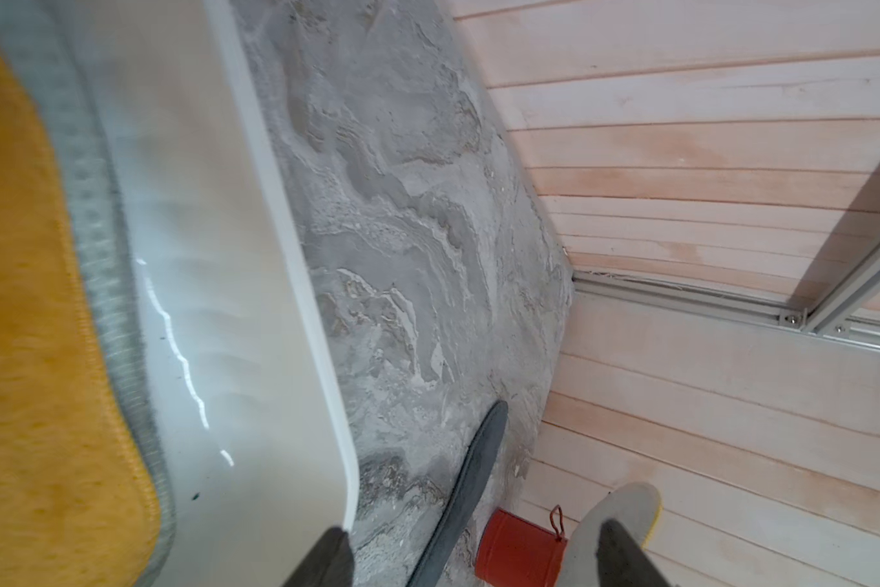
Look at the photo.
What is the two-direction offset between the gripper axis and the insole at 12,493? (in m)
Left by 0.142 meters, then down by 0.022 meters.
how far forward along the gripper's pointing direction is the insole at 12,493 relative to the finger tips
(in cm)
3.1 centimeters.
